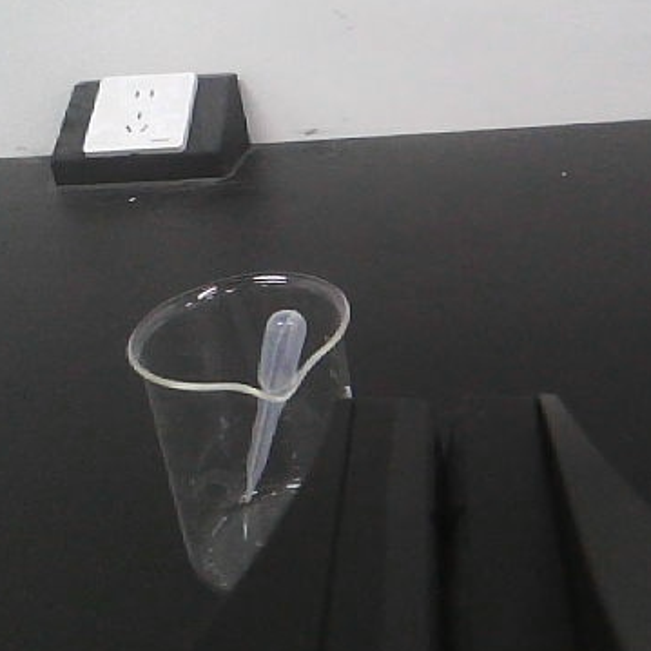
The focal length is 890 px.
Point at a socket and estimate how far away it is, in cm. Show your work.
Location: (144, 126)
Endpoints: (92, 116), (191, 112)
Size in pixels = sqrt((191 - 92)^2 + (116 - 112)^2) = 99 px
True size: about 8.7 cm
Distance = focal length * true size / size in pixels = 890 * 8.7 / 99 = 78.2 cm
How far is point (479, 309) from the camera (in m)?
0.51
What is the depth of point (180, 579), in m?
0.34
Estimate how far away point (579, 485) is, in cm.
9.4
